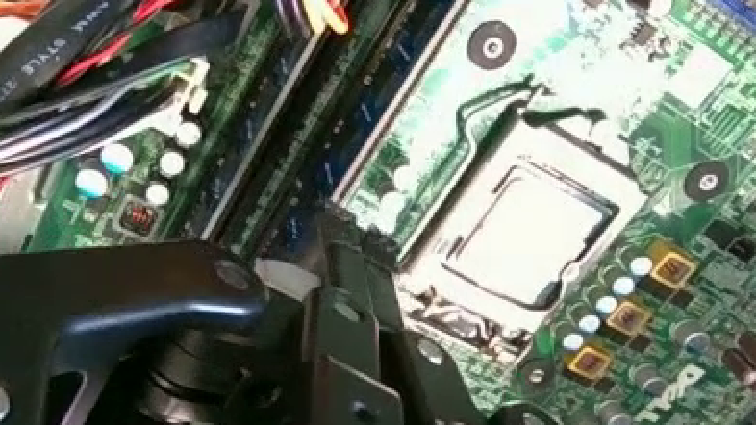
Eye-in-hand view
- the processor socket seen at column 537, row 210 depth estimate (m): 0.203
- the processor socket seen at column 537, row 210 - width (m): 0.055
